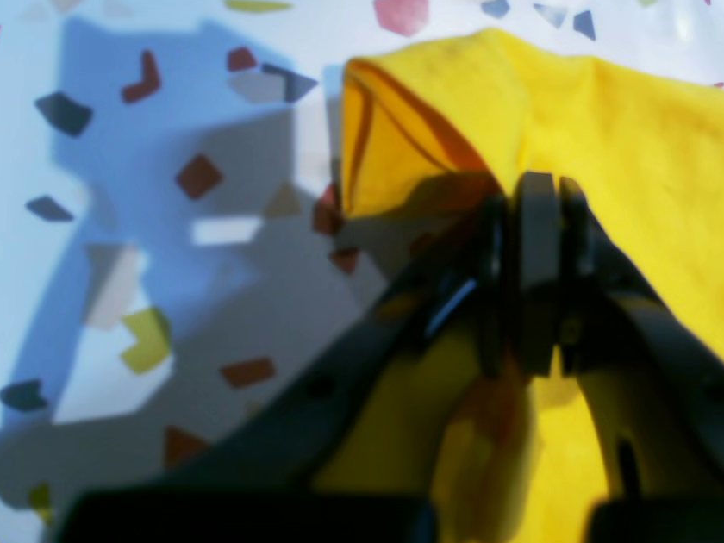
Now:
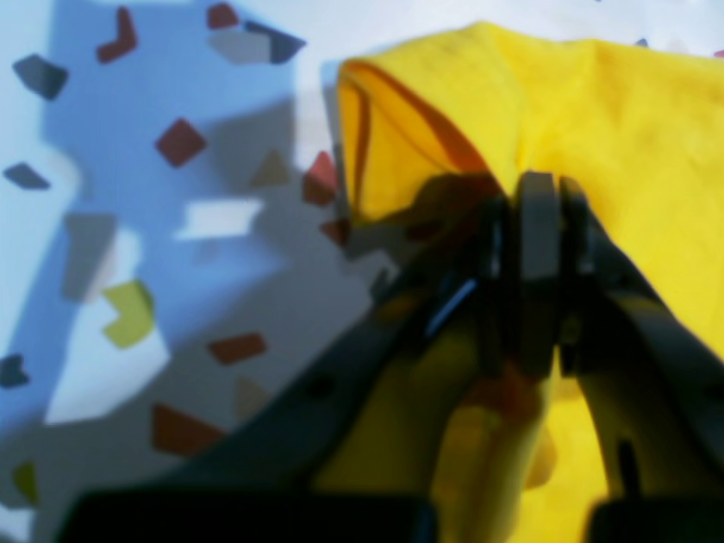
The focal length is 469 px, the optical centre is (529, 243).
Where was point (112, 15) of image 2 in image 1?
[136, 57]
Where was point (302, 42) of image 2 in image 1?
[314, 82]
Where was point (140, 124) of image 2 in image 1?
[161, 159]
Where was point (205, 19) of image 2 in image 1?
[225, 62]
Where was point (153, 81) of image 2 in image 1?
[174, 118]
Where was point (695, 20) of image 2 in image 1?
[685, 56]
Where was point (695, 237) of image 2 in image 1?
[689, 263]
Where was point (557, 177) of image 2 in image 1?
moved
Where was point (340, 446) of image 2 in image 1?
on the gripper
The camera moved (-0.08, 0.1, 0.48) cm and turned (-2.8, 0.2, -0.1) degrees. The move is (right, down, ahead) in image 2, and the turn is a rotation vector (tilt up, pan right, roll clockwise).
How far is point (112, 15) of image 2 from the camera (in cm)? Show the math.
In image 1: (136, 57)
Lens distortion: too large to triangulate
Depth by eye ~ 9.2 cm
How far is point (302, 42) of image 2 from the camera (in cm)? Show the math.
In image 1: (314, 82)
Lens distortion: small
Corrected for the turn = (314, 82) rotated by (2.8, -0.2, 0.1) degrees = (308, 55)
Parallax in y = 55 - 42 = 13 px
Pixels from centre = 55 - 243 = -188 px
Depth = (focal length * move down - pixels from centre * move ahead) / parallax = (469 * 0.1 - (-188) * 0.48) / 13 = (46.9 - (-90.24)) / 13 = 137.14 / 13 = 10.5 cm
